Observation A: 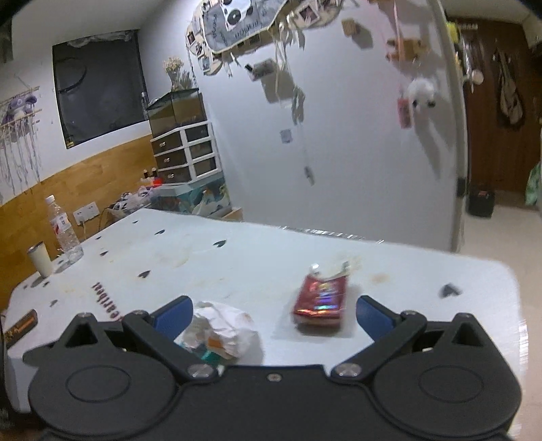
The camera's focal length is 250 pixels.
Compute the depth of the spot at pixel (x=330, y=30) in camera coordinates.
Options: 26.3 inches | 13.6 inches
26.3 inches
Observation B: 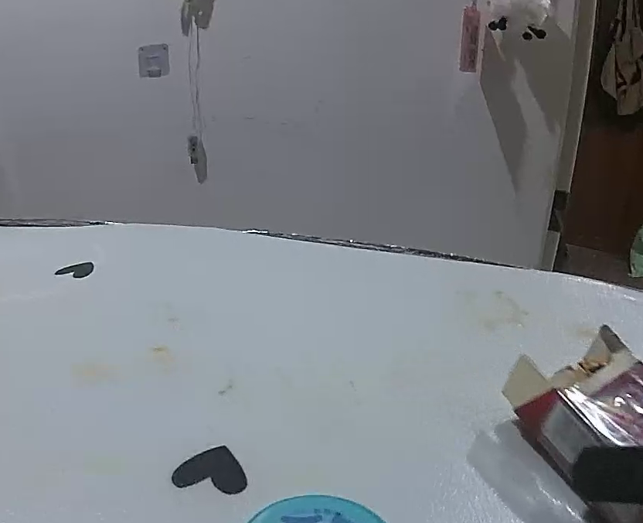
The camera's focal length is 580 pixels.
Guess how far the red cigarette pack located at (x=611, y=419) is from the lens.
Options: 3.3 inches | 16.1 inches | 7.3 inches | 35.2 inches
7.3 inches
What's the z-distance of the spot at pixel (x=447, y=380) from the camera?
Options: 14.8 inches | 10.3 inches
10.3 inches
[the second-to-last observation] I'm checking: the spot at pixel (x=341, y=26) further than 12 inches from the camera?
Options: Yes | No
Yes
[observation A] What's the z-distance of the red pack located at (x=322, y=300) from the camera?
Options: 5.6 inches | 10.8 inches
10.8 inches
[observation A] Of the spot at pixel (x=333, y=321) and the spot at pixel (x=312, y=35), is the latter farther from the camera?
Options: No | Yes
Yes
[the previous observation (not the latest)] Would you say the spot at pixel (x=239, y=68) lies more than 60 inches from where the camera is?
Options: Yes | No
No
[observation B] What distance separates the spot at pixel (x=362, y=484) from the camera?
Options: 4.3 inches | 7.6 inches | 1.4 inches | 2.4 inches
7.6 inches
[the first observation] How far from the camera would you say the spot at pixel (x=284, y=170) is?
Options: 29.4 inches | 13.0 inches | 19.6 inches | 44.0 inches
44.0 inches
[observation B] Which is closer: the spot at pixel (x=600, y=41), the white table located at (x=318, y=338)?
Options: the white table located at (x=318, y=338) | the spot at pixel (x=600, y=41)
the white table located at (x=318, y=338)
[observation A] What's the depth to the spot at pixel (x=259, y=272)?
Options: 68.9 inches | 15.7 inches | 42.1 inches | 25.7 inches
15.7 inches
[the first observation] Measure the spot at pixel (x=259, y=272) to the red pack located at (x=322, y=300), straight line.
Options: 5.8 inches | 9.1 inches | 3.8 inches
5.8 inches
